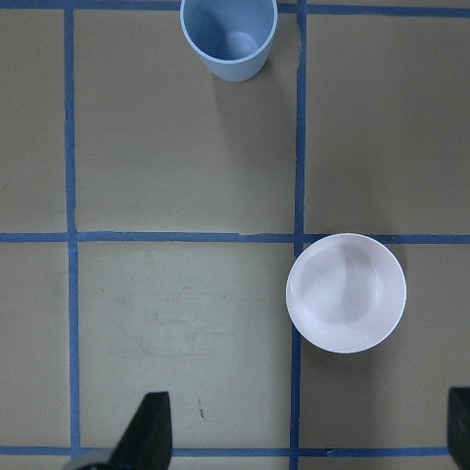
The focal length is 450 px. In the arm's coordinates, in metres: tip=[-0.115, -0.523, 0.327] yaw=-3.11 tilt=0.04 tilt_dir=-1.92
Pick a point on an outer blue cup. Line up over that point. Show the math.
Outer blue cup: at (230, 33)
Where the gripper would land: (277, 270)
Offset right in the picture: about -0.046 m
Offset up in the picture: about 0.247 m
Picture right, in the arm's axes = (cos(yaw), sin(yaw)) = (cos(-3.11), sin(-3.11)) = (-1.000, -0.032)
Picture up, in the arm's axes = (-sin(yaw), cos(yaw)) = (0.032, -1.000)
Move = offset right * picture right + offset up * picture up = -0.046 * (-1.000, -0.032) + 0.247 * (0.032, -1.000) = (0.054, -0.246) m
Goal = tip + move = (-0.115, -0.523) + (0.054, -0.246) = (-0.061, -0.769) m
Distance to move = sqrt(0.054^2 + (-0.246)^2) = 0.252 m
Already lined up (within 0.02 m)? 0.252 >= 0.02, so no
